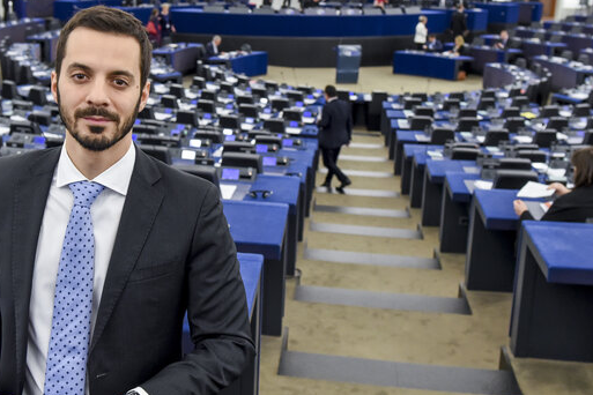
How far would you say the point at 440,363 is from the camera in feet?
15.4

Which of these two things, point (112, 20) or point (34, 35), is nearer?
point (112, 20)

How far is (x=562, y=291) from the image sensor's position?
424cm

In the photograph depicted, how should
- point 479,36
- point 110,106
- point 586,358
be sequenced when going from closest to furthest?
point 110,106
point 586,358
point 479,36

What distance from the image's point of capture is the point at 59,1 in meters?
21.1

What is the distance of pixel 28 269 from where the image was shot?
1.57m

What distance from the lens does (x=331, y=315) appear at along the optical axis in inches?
209

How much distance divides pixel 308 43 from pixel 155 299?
19.3 metres

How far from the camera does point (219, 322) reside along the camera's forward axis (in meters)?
1.64

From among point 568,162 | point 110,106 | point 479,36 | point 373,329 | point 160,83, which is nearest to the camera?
point 110,106

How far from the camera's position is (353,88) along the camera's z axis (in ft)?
60.3

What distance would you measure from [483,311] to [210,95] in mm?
7747

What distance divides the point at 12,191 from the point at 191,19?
19.1 metres

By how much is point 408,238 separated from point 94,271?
656 cm

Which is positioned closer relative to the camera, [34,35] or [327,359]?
[327,359]

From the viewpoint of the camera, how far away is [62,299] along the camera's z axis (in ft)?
5.13

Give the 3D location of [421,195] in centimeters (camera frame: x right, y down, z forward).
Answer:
(156, -2, 927)

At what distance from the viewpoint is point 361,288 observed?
6.17m

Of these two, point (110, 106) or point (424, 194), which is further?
point (424, 194)

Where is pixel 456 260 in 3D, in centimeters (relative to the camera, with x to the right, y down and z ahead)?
(146, 58, 682)

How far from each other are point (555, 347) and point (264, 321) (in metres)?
1.72

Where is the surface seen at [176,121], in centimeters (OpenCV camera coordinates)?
(-166, -104, 988)

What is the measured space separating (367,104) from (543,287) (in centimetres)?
1183
